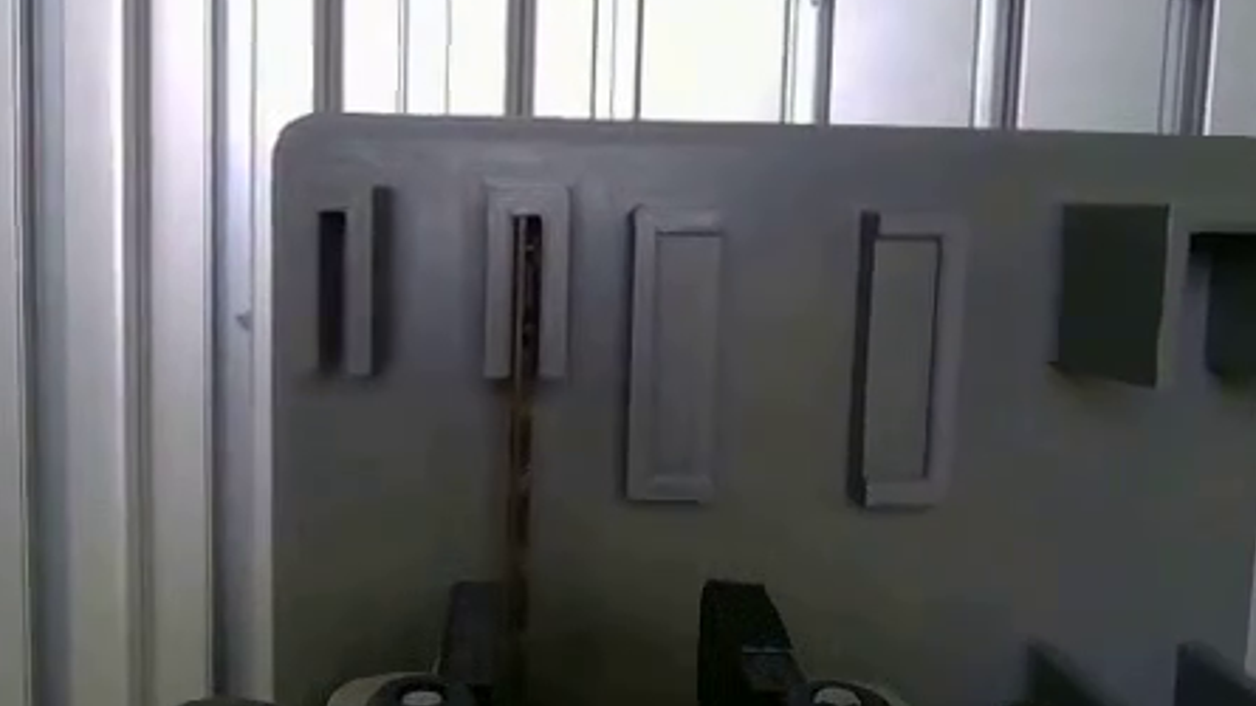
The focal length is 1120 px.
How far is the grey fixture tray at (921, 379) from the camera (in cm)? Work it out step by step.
True size ≈ 20.5 cm
Edge pixels: (277, 504), (1253, 525)
Size in the image = √((1253 - 277)² + (525 - 504)²) = 976 px
Depth = focal length · true size / size in the image = 1120 · 20.5 / 976 = 23.5 cm
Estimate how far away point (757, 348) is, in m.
0.226
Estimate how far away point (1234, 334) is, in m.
0.221
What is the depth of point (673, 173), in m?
0.222
